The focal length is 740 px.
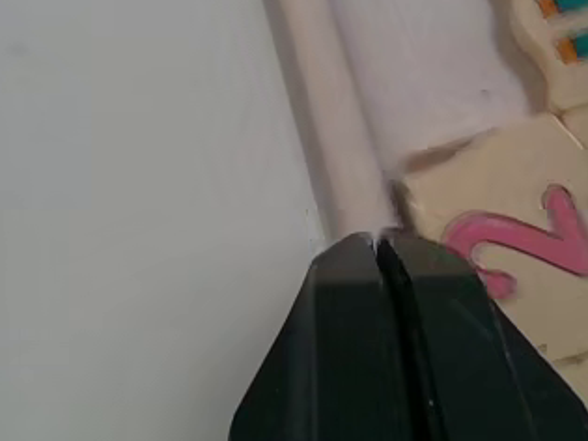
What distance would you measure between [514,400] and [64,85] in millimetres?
94

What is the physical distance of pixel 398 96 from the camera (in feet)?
0.394

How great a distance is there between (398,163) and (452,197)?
1.0 centimetres

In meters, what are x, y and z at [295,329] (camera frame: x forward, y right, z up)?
(0.075, 0.000, -0.011)

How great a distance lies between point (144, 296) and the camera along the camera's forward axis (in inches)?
4.55

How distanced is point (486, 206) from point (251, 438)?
0.194ft

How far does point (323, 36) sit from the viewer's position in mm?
124

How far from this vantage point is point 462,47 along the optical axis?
0.396ft

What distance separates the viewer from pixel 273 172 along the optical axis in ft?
0.391

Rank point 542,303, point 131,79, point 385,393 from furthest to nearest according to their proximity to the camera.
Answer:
point 131,79 → point 542,303 → point 385,393

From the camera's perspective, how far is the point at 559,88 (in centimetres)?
11.4

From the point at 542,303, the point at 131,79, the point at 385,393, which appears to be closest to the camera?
the point at 385,393

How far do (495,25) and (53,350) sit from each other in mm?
88

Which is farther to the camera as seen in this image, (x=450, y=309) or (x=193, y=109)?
(x=193, y=109)

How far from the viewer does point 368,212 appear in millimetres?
114

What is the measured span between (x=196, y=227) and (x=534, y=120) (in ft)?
0.183

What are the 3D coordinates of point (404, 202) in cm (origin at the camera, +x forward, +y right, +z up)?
(11.4, 1.7, 0.3)

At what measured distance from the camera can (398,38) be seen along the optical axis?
0.404 feet

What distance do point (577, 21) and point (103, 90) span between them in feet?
0.263

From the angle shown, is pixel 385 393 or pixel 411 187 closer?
pixel 385 393

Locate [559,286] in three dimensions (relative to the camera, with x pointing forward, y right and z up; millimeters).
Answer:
(106, 38, -9)

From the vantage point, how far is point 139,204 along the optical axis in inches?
4.73
